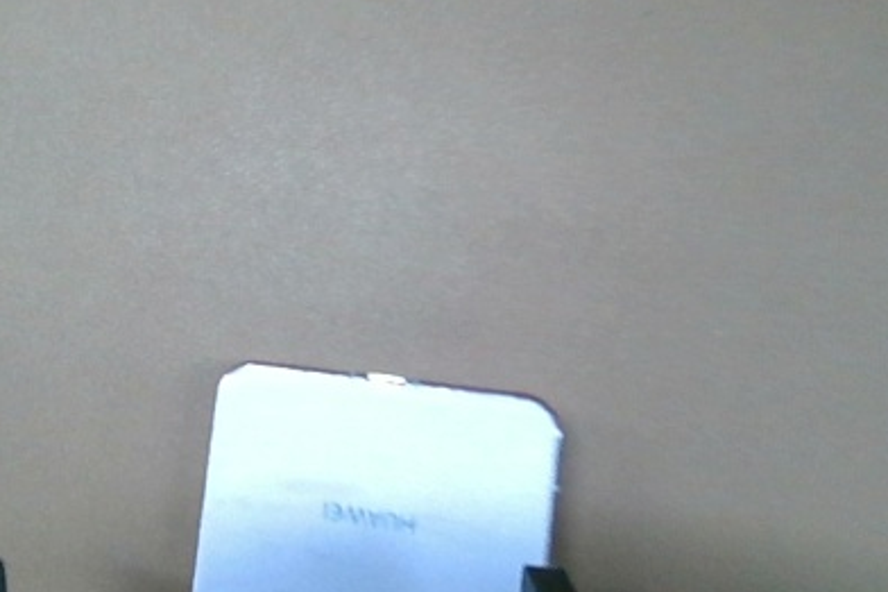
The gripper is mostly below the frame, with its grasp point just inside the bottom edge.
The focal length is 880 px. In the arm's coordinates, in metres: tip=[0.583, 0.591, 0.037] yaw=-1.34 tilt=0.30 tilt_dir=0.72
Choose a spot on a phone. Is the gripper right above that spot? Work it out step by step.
Phone: at (372, 570)
Where the gripper would land: (300, 558)
Gap right in the image ≈ 0.016 m
Gap up in the image ≈ -0.003 m
Image right, in the arm's axes = (cos(yaw), sin(yaw)) = (cos(-1.34), sin(-1.34)) = (0.229, -0.973)
Image up, in the arm's axes = (-sin(yaw), cos(yaw)) = (0.973, 0.229)
Move = gap right * image right + gap up * image up = 0.016 * (0.229, -0.973) + (-0.003) * (0.973, 0.229) = (0.001, -0.016) m
Target = tip + move = (0.583, 0.591) + (0.001, -0.016) = (0.584, 0.575) m
Distance to move = sqrt(0.001^2 + (-0.016)^2) = 0.016 m
Lined up (within 0.02 m)? 0.016 < 0.02, so yes
